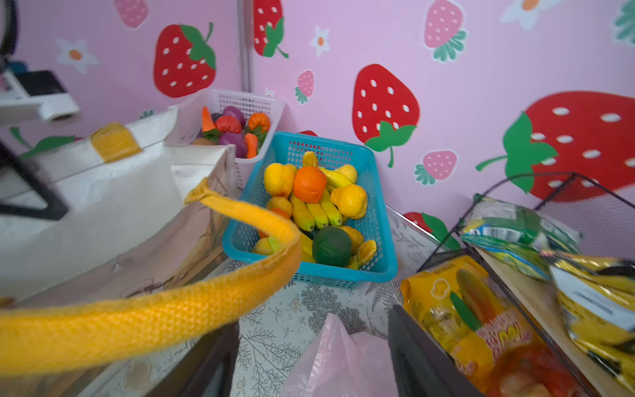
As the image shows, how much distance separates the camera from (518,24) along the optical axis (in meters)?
0.337

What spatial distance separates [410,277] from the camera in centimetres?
37.3

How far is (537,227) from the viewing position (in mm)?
263

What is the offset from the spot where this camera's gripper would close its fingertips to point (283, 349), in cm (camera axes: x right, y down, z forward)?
(-4.4, 16.6, 23.4)

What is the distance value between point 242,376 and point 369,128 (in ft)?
1.717

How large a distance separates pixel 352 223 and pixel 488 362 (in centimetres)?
29.7

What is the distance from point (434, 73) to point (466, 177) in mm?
208

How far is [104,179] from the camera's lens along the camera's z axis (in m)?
0.253

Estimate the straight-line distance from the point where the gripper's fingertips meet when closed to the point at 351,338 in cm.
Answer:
24.0

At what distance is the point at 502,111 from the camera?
387 millimetres

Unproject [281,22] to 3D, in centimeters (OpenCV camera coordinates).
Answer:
(-8.8, -43.6, 60.7)

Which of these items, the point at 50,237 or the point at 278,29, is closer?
the point at 50,237

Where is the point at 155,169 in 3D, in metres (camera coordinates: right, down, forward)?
(-0.210, -0.030, 0.296)

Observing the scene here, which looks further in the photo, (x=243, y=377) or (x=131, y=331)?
(x=243, y=377)

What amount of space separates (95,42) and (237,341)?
0.678 metres

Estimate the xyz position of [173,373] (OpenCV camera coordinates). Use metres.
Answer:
(-0.039, 0.047, 0.061)

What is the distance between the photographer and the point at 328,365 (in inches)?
10.75

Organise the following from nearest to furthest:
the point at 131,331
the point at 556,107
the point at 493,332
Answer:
the point at 131,331 < the point at 493,332 < the point at 556,107

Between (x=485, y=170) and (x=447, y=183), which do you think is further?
(x=447, y=183)

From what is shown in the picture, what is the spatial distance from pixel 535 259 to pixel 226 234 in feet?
1.287

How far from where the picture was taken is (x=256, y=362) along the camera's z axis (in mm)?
312

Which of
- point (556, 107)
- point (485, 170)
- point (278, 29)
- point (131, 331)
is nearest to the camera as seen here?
point (131, 331)

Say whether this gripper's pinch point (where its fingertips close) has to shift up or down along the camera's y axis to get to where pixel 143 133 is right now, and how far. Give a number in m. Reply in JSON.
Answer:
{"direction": "up", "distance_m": 0.123}

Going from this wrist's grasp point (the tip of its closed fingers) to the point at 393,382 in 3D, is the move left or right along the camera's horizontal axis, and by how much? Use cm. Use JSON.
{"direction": "right", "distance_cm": 9.7}

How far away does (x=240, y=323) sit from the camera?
34.4 centimetres

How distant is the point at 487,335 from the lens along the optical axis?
289 mm

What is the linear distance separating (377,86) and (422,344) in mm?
532
